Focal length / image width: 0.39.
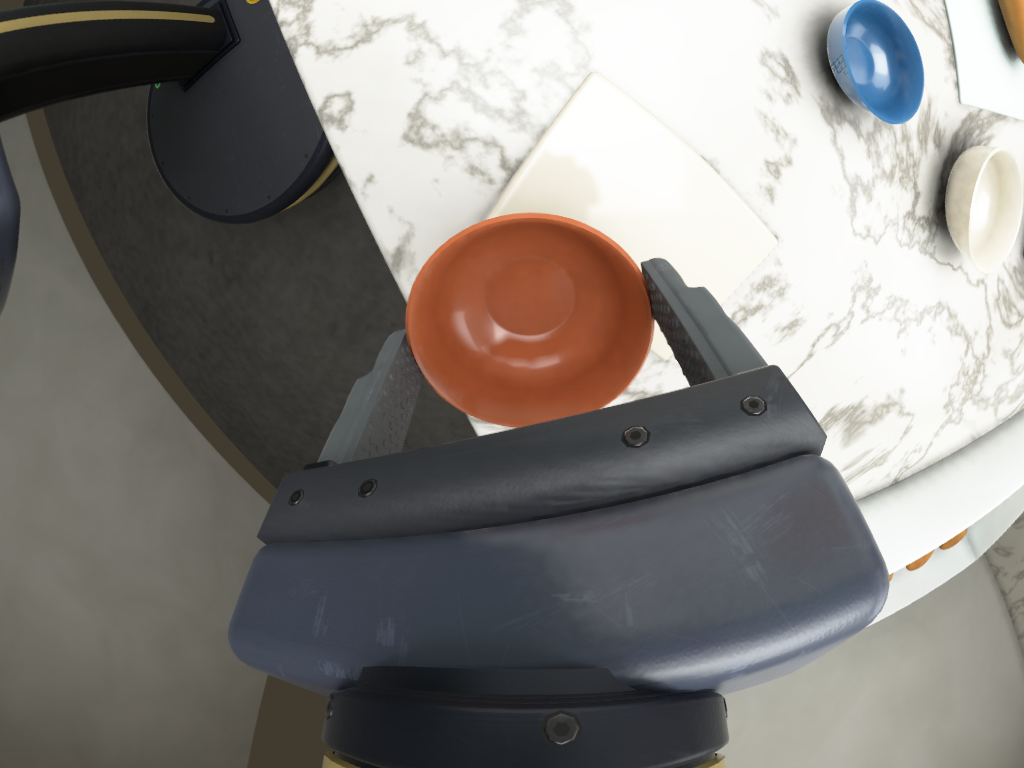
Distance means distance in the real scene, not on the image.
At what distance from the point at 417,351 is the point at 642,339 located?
0.293 feet

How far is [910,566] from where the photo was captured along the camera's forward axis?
1.880 ft

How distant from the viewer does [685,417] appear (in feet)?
0.196

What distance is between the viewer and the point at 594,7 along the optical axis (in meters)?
0.137

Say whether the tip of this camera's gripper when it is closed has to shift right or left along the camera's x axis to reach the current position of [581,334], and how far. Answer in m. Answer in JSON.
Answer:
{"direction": "right", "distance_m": 0.027}

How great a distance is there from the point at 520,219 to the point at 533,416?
9.0cm

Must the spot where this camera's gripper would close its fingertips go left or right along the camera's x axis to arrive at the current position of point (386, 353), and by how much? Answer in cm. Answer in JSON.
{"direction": "left", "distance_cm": 5.3}

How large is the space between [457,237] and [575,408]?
9.1 centimetres

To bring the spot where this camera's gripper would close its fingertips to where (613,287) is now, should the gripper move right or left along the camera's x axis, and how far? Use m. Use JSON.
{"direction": "right", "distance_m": 0.037}

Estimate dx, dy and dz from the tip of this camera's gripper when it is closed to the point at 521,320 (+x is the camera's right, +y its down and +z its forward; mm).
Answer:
(-1, -3, 30)

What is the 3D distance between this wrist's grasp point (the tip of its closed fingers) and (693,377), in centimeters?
7.3

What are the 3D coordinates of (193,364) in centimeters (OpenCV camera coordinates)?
(-132.7, -8.1, 127.4)

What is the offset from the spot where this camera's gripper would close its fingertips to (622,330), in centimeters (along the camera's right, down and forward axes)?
(4.2, 0.4, 1.1)

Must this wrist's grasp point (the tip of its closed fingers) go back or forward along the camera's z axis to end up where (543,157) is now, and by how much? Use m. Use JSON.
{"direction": "forward", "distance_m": 0.035}

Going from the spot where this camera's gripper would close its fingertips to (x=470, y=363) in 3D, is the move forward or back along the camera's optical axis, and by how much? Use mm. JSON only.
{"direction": "forward", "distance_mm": 30}

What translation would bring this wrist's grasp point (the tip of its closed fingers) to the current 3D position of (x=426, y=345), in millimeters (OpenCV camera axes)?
(-41, 11, 6)

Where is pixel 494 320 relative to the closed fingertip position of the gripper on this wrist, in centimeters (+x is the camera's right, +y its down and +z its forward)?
(-1.4, -0.3, 3.0)

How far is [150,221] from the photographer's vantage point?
2.900 feet

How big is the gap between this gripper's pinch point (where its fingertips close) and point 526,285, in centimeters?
2.5

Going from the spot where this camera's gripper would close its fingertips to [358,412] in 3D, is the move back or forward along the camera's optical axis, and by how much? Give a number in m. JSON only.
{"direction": "back", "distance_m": 0.035}
